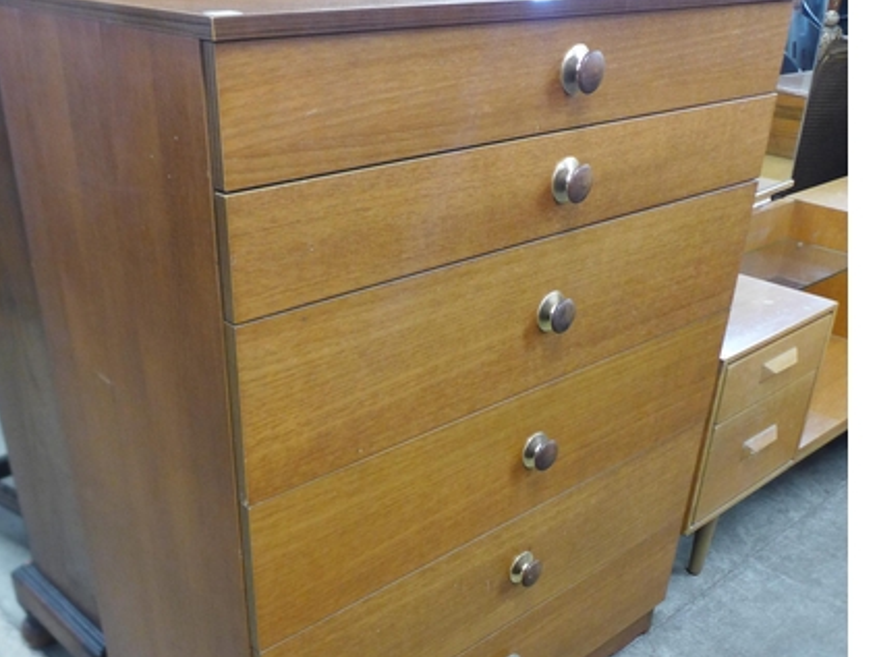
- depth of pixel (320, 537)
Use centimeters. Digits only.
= 147.3
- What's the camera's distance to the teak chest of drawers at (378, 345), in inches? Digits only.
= 55.8
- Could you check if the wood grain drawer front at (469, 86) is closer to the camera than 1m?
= No
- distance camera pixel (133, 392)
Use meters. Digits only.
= 1.502
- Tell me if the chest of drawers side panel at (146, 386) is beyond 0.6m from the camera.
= Yes
